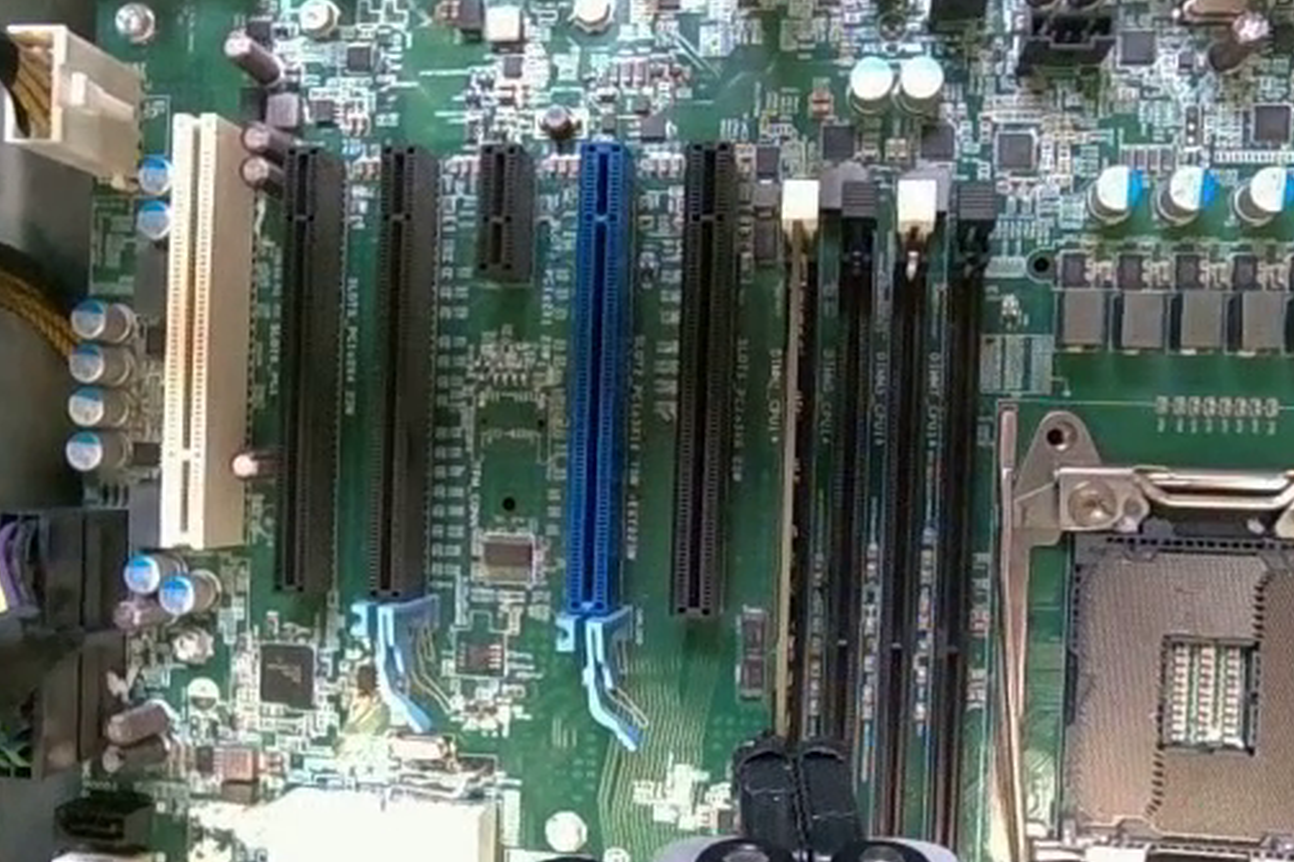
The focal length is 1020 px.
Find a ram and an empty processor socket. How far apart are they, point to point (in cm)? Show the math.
Ram: pixel (793, 482), depth: about 19.4 cm
Empty processor socket: pixel (1212, 672), depth: about 18.7 cm
Offset in the image plane: about 8.5 cm
Depth offset = 19.4 - 18.7 = 0.7 cm
Total distance = sqrt(offset in the image plane^2 + depth offset^2) = sqrt(8.5^2 + 0.7^2) = 8.5 cm
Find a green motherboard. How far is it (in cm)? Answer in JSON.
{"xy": [508, 431], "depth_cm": 20.6}
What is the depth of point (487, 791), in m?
0.21
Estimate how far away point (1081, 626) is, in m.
0.19
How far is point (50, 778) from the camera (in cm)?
21.5
